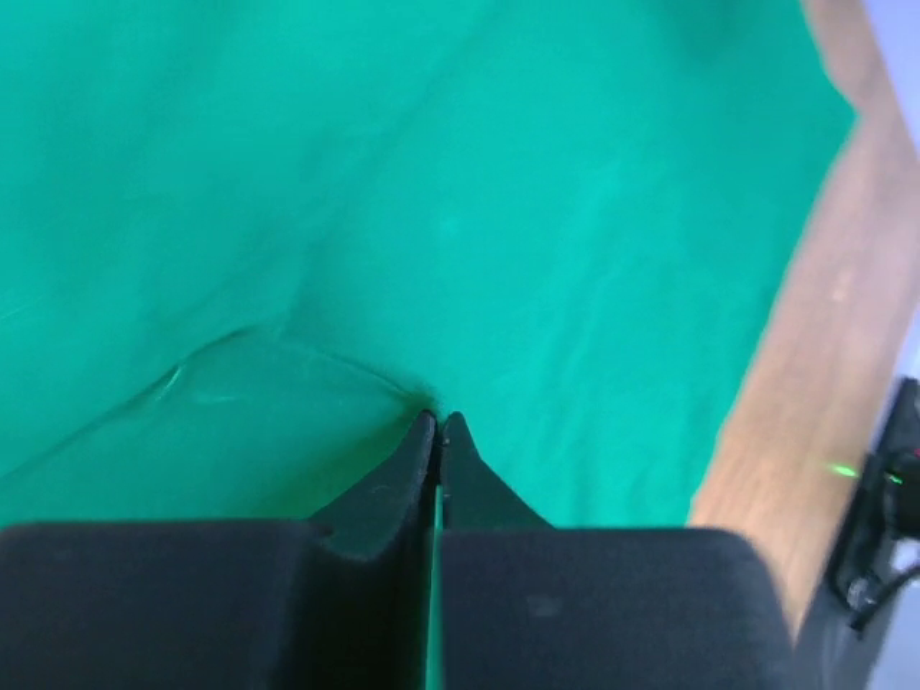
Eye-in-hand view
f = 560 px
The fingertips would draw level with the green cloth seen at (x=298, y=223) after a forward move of 7.6cm.
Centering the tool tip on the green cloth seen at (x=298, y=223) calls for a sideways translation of 5.1cm left.
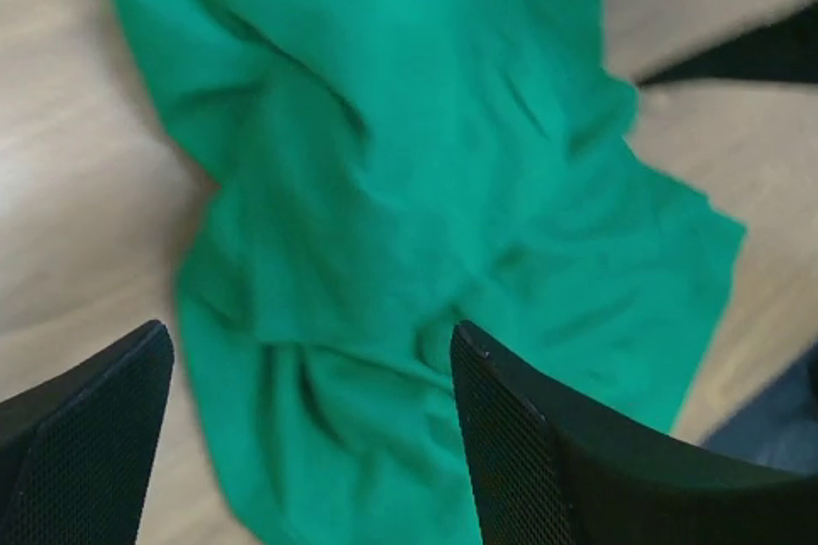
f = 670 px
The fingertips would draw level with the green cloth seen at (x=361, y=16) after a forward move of 9.8cm.
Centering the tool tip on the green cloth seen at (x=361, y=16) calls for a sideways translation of 1.4cm right.
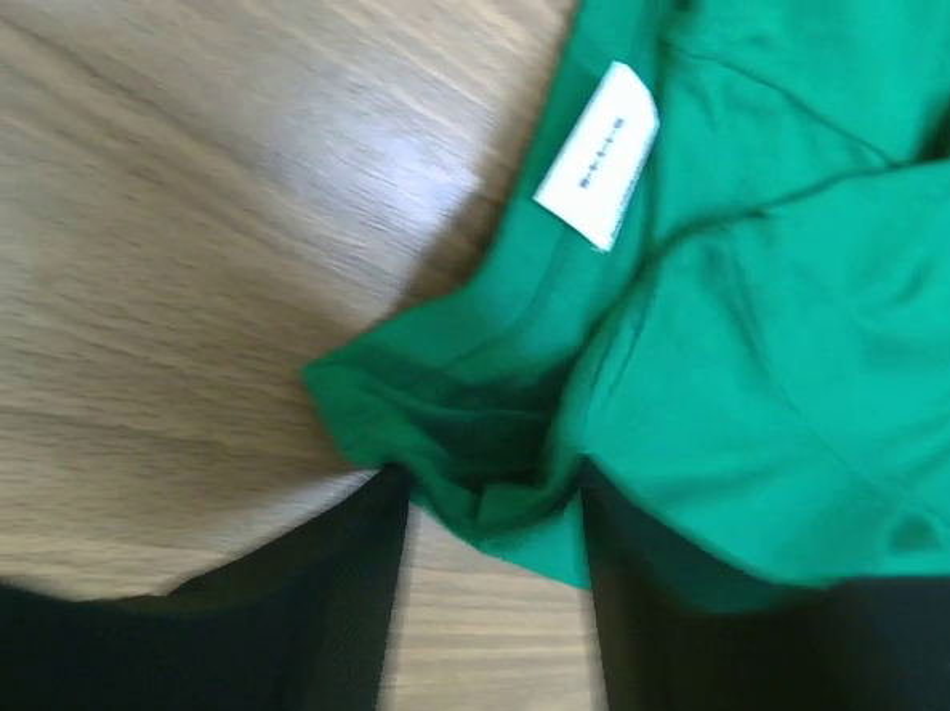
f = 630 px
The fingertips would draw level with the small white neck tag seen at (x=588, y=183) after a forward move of 4.4cm.
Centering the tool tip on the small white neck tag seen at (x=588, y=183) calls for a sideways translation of 2.2cm right.
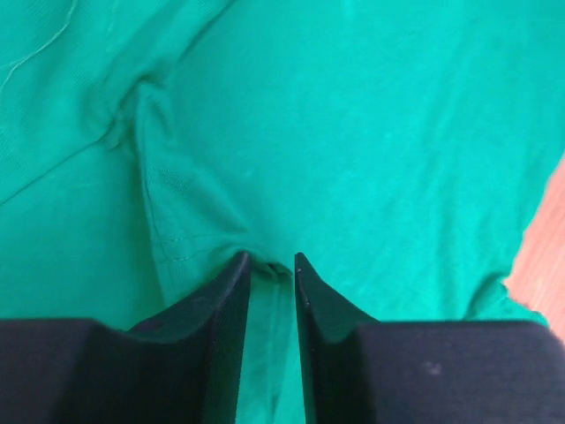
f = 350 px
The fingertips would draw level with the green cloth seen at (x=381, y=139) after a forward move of 6.8cm.
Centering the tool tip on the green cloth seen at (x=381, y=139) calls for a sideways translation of 5.8cm right.
